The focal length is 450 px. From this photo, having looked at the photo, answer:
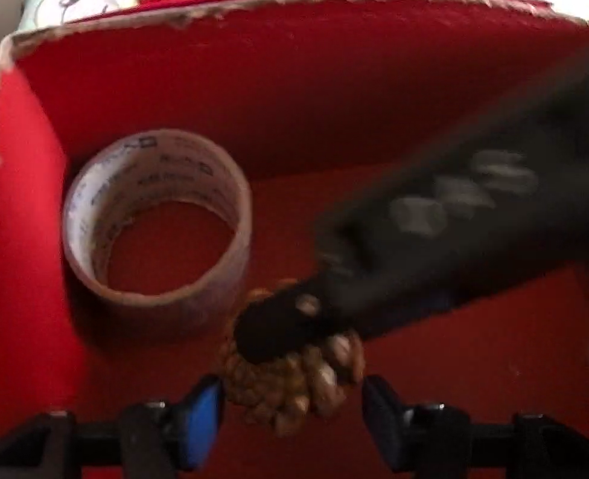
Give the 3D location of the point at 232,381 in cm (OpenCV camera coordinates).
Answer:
(-1.8, 4.1, 12.4)

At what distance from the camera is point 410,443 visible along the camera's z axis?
0.302 feet

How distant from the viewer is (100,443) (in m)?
0.09

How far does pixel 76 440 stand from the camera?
0.08m

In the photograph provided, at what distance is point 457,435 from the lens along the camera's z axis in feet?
0.27

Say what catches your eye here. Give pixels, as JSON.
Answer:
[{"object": "red box", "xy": [2, 236]}, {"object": "pinecone", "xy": [292, 387]}]

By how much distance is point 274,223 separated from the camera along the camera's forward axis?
0.22m

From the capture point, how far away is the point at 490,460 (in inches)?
3.39

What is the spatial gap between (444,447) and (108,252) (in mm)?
177

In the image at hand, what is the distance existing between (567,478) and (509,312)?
6.35 inches

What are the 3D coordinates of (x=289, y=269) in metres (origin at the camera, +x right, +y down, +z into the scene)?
(-0.002, 0.014, 0.211)

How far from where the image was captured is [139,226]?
0.21m

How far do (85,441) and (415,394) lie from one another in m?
0.15

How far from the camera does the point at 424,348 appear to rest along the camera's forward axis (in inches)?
7.85
